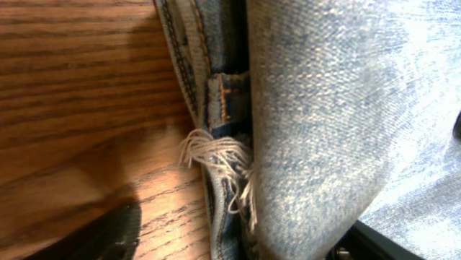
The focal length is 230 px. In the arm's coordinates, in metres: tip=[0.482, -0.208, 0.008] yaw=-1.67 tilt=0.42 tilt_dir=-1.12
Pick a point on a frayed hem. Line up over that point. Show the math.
Frayed hem: at (216, 154)
Spot straight below the gripper: (229, 213)
Offset right in the picture ≈ -0.009 m
Offset up in the picture ≈ 0.030 m
Picture right, in the arm's axes = (cos(yaw), sin(yaw)) = (cos(-1.67), sin(-1.67)) = (-0.099, -0.995)
Picture up, in the arm's axes = (-sin(yaw), cos(yaw)) = (0.995, -0.099)
Move = offset right · picture right + offset up · picture up = -0.009 · (-0.099, -0.995) + 0.030 · (0.995, -0.099) = (0.031, 0.006) m
Goal = tip + move = (0.482, -0.208) + (0.031, 0.006) = (0.513, -0.202) m
Distance to move = √(0.031² + 0.006²) = 0.032 m
Lined up before the move (within 0.02 m)? 0.032 ≥ 0.02, so no
